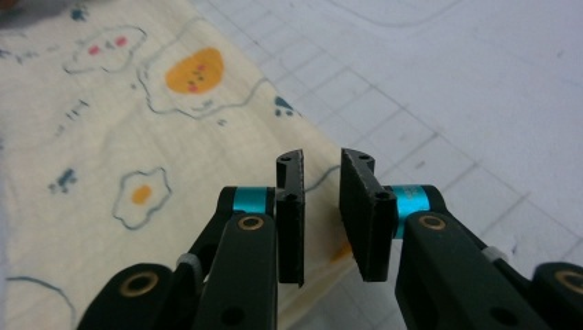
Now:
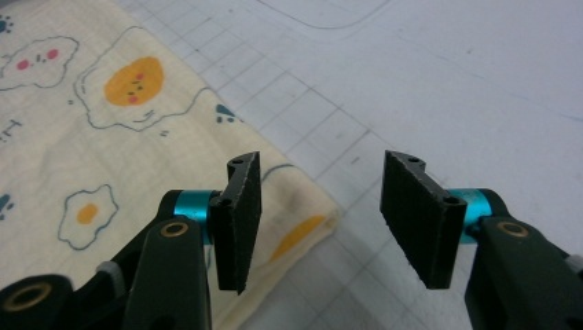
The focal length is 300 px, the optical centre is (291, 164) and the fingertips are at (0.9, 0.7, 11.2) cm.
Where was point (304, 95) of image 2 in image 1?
[366, 93]
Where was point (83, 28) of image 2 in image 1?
[150, 19]
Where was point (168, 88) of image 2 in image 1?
[227, 79]
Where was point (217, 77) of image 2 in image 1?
[276, 70]
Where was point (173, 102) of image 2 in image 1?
[232, 93]
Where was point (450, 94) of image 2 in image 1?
[534, 99]
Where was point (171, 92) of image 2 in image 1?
[230, 83]
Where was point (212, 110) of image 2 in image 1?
[270, 103]
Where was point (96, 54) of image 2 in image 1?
[161, 44]
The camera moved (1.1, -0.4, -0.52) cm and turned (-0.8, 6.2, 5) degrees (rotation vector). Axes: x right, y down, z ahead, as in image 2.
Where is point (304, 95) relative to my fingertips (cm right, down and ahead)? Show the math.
Same point in image 1: (366, 93)
Lens distortion: small
Without the rotation = (366, 93) rotated by (0.8, -6.2, -5) degrees = (326, 85)
Parallax in x = 326 − 304 = 22 px
Pixels from centre = 326 − 291 = 35 px
Depth = (focal length × move right − pixels from centre × move ahead) ÷ parallax = (300 × 1.1 − 35 × (-0.52)) ÷ 22 = (330 − (-18.2)) ÷ 22 = 348.2 ÷ 22 = 15.8 cm
Right of the camera = (x − centre x) × depth ÷ focal length = (304 − 291) × 15.8 ÷ 300 = 0.7 cm
Down from the camera = (y − centre y) × depth ÷ focal length = (95 − 164) × 15.8 ÷ 300 = -3.6 cm
Offset = (right, down, depth) − fingertips = (0.7, -3.6, 15.8) − (0.9, 0.7, 11.2) = (-0.2, -4.3, 4.6) cm
Between the fingers? no
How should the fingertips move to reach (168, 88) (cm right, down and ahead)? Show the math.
Same point in image 1: (227, 79)
Lens distortion: small
Without the rotation = (227, 79) rotated by (0.8, -6.2, -5) degrees = (184, 79)
Parallax in x = 184 − 168 = 16 px
Pixels from centre = 184 − 291 = -107 px
Depth = (focal length × move right − pixels from centre × move ahead) ÷ parallax = (300 × 1.1 − (-107) × (-0.52)) ÷ 16 = (330 − 55.64) ÷ 16 = 274.36 ÷ 16 = 17.1 cm
Right of the camera = (x − centre x) × depth ÷ focal length = (168 − 291) × 17.1 ÷ 300 = -7.0 cm
Down from the camera = (y − centre y) × depth ÷ focal length = (88 − 164) × 17.1 ÷ 300 = -4.3 cm
Offset = (right, down, depth) − fingertips = (-7.0, -4.3, 17.1) − (0.9, 0.7, 11.2) = (-7.9, -5.0, 5.9) cm
Between the fingers? no
